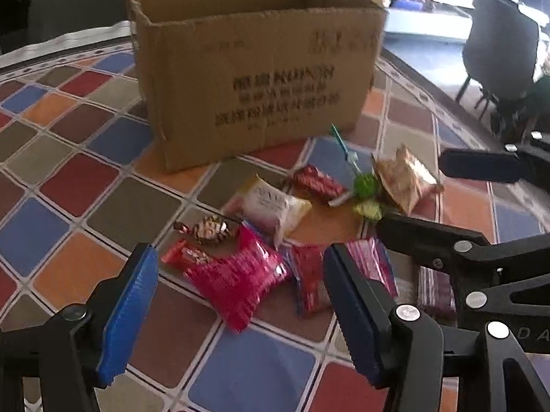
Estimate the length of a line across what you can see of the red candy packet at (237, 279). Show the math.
Real size ≈ 5.7 cm
Opposite edges: (211, 303), (272, 249)
Size in the image = √((272 − 211)² + (303 − 249)²) = 81 px
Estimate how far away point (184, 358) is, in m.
0.191
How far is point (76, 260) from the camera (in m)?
0.241
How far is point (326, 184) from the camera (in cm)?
28.7
